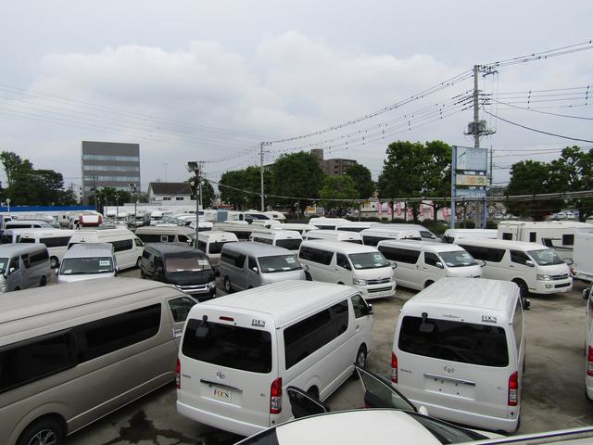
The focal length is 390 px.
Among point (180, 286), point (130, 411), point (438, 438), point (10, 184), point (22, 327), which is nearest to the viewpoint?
point (438, 438)

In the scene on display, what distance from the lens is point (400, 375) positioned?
5488 mm

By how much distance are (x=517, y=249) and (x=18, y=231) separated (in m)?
25.8

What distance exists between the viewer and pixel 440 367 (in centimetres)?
515

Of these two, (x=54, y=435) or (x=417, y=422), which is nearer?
(x=417, y=422)

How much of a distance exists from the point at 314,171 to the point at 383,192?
43.2ft

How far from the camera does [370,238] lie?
69.4 ft

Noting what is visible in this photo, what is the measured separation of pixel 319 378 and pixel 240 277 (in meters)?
8.56

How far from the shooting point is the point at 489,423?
16.1ft

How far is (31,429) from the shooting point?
4.69m

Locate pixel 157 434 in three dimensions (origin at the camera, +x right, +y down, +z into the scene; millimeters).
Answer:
(-1973, 3015, 5520)

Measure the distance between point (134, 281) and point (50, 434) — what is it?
3.09m

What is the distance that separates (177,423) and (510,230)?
64.9 feet

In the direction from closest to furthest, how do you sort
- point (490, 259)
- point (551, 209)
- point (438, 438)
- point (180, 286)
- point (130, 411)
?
point (438, 438), point (130, 411), point (180, 286), point (490, 259), point (551, 209)

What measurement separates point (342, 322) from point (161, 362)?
317cm

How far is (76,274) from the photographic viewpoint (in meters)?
12.6

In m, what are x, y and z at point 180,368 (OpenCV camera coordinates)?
(-1.58, 1.98, 5.25)

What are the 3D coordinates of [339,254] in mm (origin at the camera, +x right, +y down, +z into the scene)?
(1562, 1159, 14047)

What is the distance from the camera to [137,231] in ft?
84.7

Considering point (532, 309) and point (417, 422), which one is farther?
point (532, 309)

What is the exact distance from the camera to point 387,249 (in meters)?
16.7

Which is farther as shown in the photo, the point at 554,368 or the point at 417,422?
the point at 554,368

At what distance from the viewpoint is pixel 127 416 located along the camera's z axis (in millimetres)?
6031
